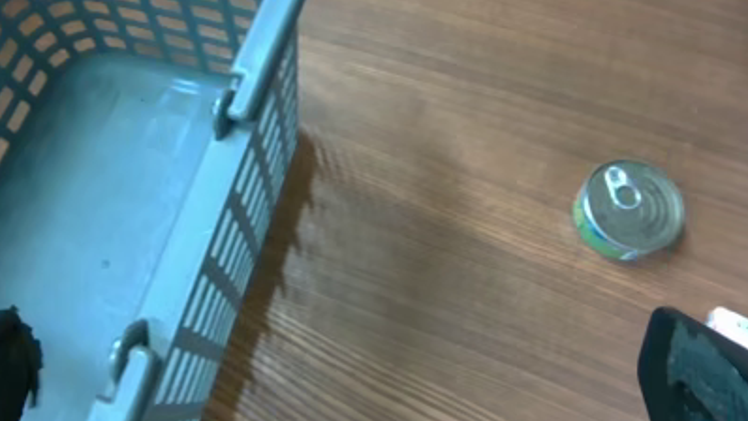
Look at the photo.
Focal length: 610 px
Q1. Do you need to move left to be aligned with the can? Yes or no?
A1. no

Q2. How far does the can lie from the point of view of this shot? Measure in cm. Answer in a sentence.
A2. The estimated depth of the can from the camera is 47.2cm.

